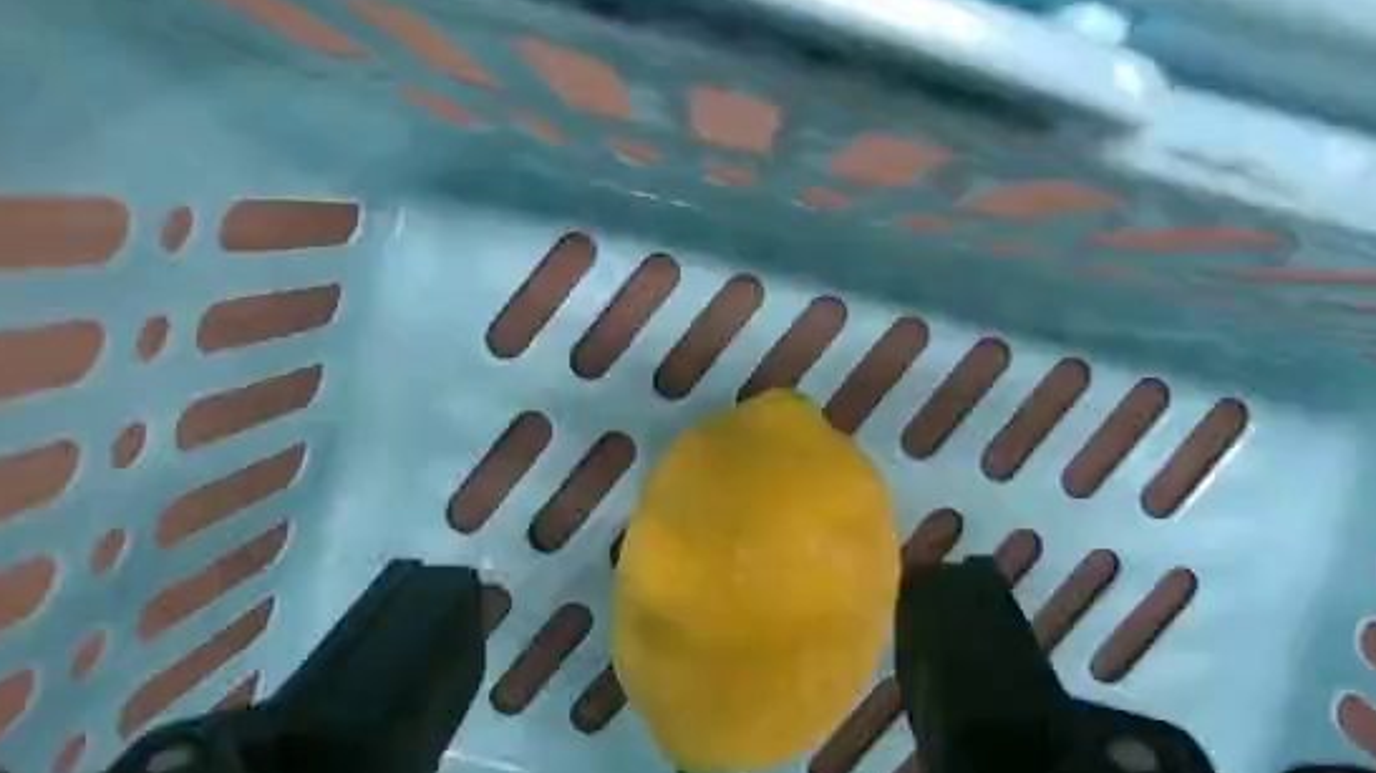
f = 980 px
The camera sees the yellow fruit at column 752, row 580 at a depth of 0.195 m.
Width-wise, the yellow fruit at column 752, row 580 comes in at 0.063 m.
